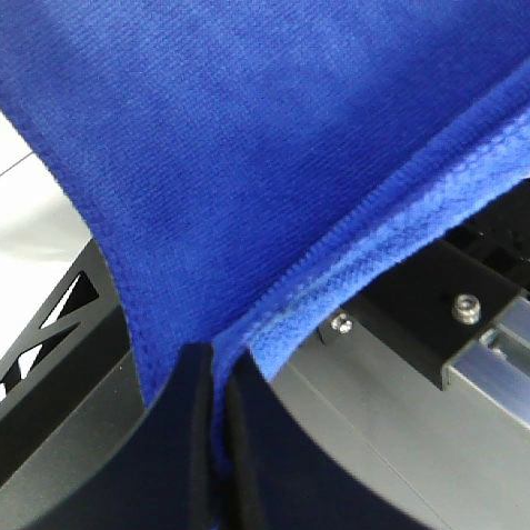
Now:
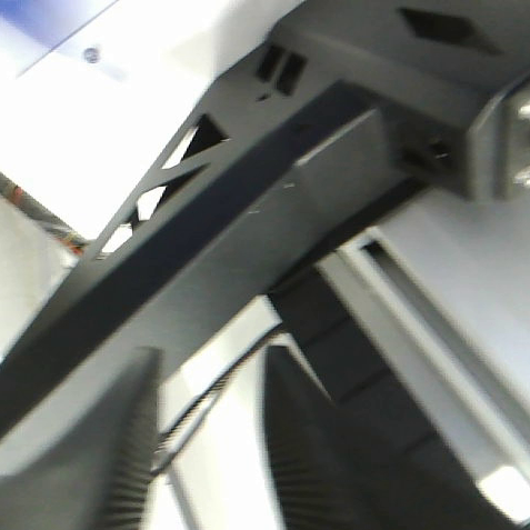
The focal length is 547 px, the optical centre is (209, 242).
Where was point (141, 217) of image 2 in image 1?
[21, 374]
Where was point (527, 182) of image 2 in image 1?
[343, 330]
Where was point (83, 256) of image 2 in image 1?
out of view
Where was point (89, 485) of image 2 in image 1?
on the gripper
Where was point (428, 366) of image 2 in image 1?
hidden
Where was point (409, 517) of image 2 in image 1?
on the gripper
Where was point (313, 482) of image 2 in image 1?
on the gripper
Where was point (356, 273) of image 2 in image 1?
hidden
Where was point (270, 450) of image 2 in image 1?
on the gripper
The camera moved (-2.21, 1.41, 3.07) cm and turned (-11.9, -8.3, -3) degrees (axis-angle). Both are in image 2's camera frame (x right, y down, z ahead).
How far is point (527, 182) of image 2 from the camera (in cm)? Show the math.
Same point in image 1: (343, 330)
Lens distortion: small
Without the rotation = (343, 330) rotated by (11.9, 8.3, 3) degrees = (426, 226)
Shift in x = 426 − 527 = -101 px
Pixels from centre = 426 − 209 = 217 px
Depth = (focal length × move right − pixels from centre × move ahead) / shift = (547 × (-2.21) − 217 × 3.07) / (-101) = (-1208.87 − 666.19) / (-101) = -1875.06 / (-101) = 18.6 cm
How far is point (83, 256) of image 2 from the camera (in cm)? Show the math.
Same point in image 1: out of view, so can't triangulate
Depth by eye ≈ 26.6 cm
